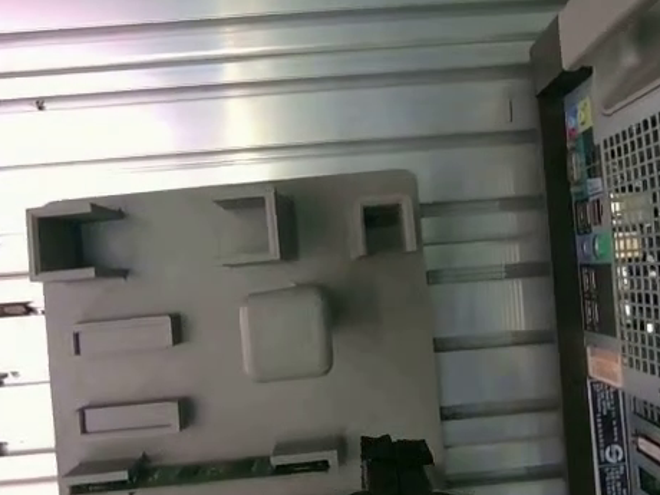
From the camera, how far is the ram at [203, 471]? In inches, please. Approximately 12.3 in.
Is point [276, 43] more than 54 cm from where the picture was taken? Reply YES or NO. NO.
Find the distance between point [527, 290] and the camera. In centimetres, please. 32.8 cm from the camera.
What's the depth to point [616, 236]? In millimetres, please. Depth: 267 mm.
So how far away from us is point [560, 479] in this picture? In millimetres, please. Its depth is about 323 mm.
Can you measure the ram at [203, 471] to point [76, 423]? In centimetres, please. Just about 7.3 cm.
